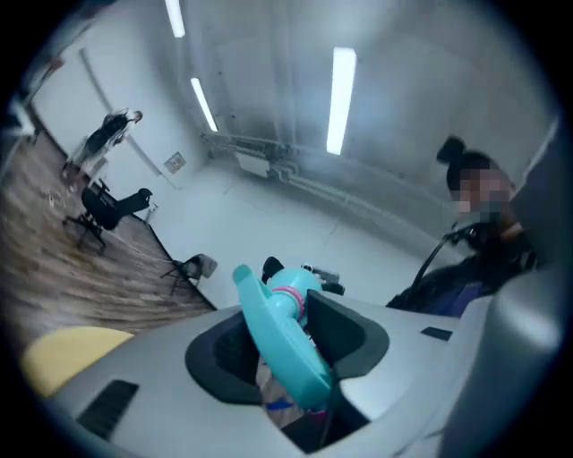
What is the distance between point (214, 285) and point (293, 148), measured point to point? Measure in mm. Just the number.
3162
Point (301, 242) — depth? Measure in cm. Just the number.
253.3
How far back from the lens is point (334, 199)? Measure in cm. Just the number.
253.7
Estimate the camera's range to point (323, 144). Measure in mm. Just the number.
2250
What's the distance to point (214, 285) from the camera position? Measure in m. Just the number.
2.335
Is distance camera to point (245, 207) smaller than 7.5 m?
yep
